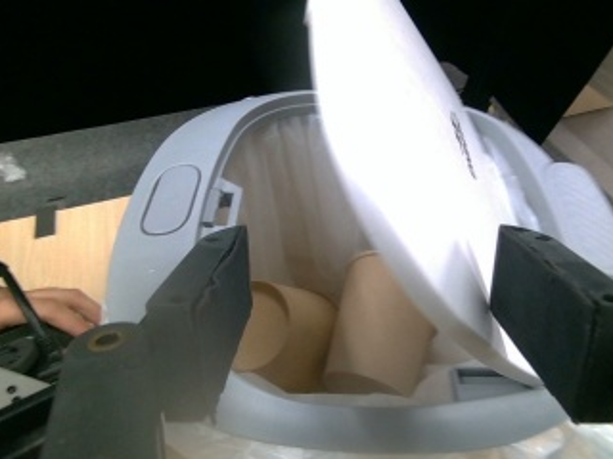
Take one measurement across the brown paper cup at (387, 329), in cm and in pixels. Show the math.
Real size ≈ 5.7 cm
Edge pixels: (338, 319), (430, 339)
Size in the image = √((430 - 338)² + (339 - 319)²) = 94 px
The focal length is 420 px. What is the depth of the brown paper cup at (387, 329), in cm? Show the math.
Depth = focal length × real size / size in the image = 420 × 5.7 / 94 = 25.5 cm
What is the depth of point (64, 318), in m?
0.301
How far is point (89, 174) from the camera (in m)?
1.446
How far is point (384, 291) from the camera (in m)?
0.259
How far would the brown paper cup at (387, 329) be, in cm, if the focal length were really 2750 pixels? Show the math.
Depth = focal length × real size / size in the image = 2750 × 5.7 / 94 = 166.8 cm
